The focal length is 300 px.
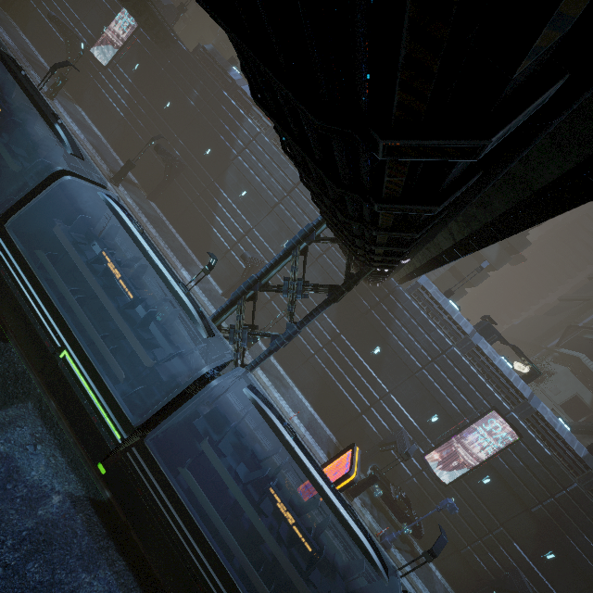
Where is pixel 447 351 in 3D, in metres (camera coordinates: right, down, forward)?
(11.46, 4.20, 22.56)

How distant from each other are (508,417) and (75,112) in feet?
151

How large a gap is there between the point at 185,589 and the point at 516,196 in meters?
12.0

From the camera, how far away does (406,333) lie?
2322 cm

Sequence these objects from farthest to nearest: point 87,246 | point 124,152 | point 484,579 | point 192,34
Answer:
point 192,34, point 124,152, point 484,579, point 87,246

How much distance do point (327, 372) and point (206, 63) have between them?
101 ft

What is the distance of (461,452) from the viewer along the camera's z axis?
2241cm

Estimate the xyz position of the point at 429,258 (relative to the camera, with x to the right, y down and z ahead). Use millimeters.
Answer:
(4831, -1364, 10773)

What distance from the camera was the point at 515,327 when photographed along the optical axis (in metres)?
57.2

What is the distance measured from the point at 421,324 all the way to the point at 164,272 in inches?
769

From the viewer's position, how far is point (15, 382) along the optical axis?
9945 millimetres

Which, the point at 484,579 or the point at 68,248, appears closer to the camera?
the point at 68,248

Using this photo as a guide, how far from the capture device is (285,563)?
7633 millimetres

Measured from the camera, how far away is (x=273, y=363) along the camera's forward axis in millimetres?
25047

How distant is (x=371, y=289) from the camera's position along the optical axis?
79.0 feet

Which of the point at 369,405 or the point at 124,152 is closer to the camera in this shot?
the point at 369,405

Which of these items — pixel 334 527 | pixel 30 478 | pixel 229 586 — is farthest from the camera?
pixel 334 527

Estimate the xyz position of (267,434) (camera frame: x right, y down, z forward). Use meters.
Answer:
(-1.70, 8.03, 17.31)

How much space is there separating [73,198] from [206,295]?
13.8m

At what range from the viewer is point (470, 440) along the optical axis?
72.8 feet

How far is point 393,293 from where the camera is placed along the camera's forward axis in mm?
23469

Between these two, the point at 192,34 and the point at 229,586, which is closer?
the point at 229,586

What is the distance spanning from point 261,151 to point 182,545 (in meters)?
26.7
